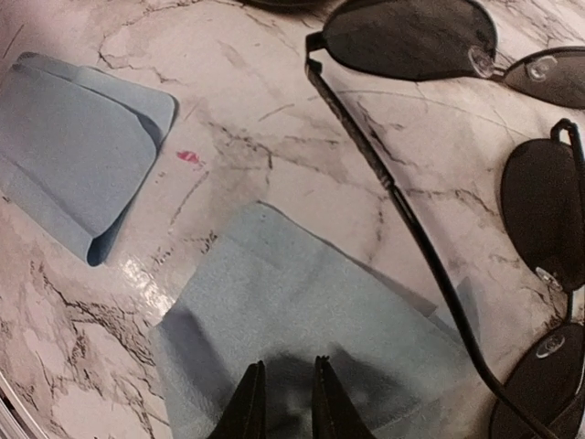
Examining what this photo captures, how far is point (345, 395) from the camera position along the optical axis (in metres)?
0.071

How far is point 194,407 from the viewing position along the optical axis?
9.5cm

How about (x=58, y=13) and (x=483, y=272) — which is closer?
(x=483, y=272)

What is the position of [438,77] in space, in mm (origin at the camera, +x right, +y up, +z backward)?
(63, 57, -110)

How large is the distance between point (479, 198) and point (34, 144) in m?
0.194

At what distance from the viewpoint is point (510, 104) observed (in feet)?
0.352

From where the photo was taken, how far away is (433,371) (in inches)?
3.62

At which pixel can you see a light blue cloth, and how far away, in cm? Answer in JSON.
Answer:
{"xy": [311, 311], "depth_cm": 9.9}

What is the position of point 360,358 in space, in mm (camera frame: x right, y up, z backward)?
(25, -46, -95)

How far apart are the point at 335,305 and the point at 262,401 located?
0.038 metres

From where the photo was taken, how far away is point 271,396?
94 millimetres

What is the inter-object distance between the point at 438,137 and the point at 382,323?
0.070 meters

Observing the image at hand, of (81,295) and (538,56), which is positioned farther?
(81,295)

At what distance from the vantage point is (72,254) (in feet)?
0.349

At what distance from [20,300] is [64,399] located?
1.89 inches

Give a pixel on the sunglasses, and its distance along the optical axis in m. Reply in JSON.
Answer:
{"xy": [430, 41], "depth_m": 0.113}

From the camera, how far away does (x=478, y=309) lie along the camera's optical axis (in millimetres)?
96

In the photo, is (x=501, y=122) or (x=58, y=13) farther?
(x=58, y=13)

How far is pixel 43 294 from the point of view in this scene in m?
0.104
